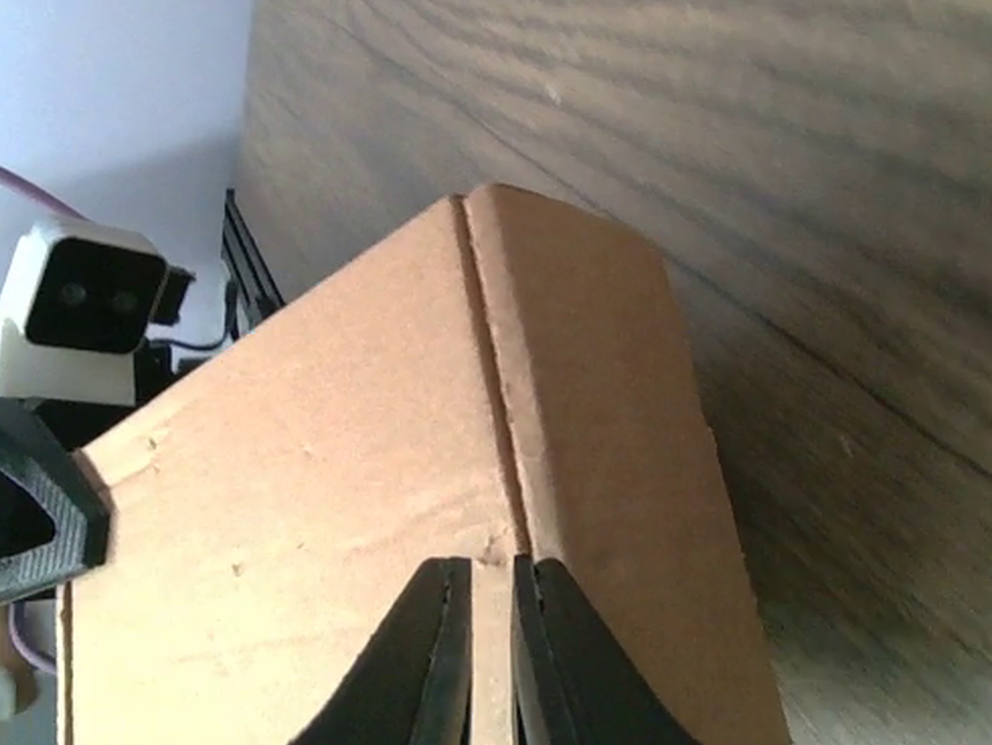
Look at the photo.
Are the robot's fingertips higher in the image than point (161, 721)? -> yes
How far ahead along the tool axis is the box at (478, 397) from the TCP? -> about 0.022 m
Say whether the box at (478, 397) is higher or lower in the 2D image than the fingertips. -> higher
